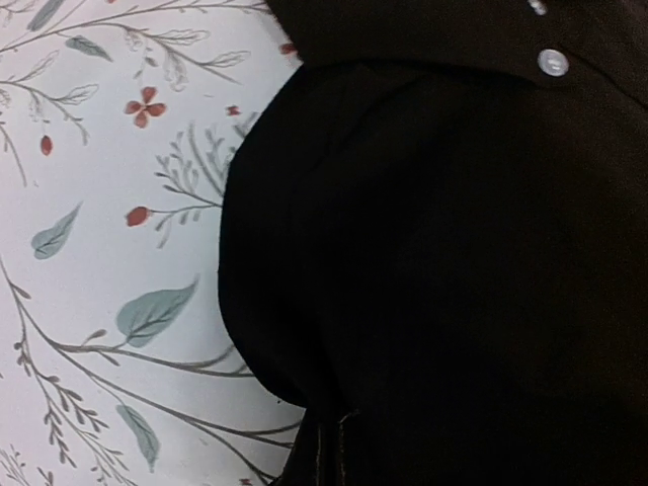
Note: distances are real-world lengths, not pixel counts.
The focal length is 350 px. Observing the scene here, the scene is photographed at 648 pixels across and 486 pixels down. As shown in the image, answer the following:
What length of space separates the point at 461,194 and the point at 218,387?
91 millimetres

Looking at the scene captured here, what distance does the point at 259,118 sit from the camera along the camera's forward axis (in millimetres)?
97

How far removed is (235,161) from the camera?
0.315 ft

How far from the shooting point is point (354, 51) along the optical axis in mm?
95

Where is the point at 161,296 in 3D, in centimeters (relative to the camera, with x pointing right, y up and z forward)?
(-4.9, -1.6, 9.4)

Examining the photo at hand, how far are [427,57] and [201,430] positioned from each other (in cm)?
13.7

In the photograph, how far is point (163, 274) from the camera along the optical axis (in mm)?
95

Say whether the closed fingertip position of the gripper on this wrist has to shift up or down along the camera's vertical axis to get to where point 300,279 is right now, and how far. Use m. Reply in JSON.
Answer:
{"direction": "up", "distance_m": 0.042}

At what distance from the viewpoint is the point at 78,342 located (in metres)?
0.09

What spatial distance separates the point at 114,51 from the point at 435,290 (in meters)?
0.13

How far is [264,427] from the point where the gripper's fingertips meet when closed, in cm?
2.1

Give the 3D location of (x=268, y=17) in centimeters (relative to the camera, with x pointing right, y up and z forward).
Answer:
(-2.0, 7.7, 10.1)

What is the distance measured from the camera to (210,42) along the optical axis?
0.10 metres

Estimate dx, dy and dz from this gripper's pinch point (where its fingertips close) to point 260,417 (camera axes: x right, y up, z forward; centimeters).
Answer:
(-2.1, -0.2, 0.2)

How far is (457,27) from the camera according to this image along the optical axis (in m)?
0.09

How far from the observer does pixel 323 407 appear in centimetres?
8.2

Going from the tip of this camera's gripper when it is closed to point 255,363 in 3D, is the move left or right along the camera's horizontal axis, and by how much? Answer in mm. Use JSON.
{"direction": "left", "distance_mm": 21}

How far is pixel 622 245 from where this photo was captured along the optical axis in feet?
0.30

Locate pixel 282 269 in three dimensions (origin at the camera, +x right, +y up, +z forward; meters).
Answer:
(-0.011, -0.007, 0.088)

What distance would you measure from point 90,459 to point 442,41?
190mm

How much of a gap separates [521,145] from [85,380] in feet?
0.53

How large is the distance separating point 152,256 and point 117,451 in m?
0.07
